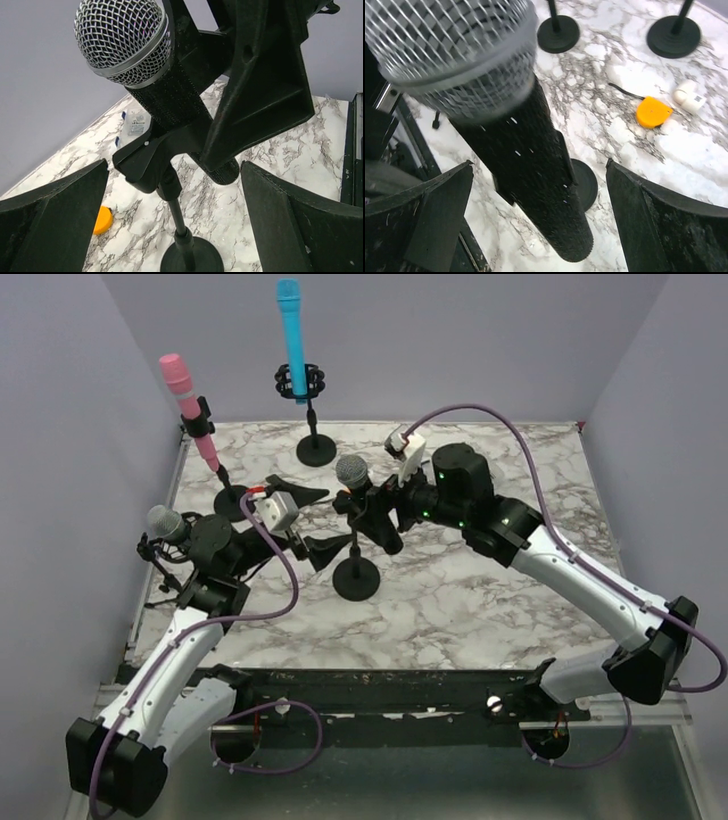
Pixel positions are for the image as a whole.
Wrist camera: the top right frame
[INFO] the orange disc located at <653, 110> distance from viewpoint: 43.0 centimeters
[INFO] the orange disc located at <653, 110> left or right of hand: Right
